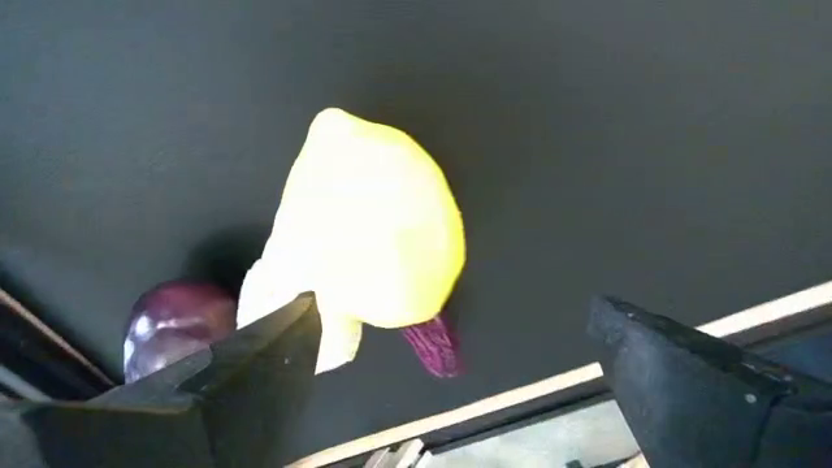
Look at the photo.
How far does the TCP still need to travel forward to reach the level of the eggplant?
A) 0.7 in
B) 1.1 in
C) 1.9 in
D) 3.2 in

B)

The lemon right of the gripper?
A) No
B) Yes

A)

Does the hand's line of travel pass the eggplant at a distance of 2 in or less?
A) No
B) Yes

A)

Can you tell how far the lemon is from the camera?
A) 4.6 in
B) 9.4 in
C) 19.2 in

A)

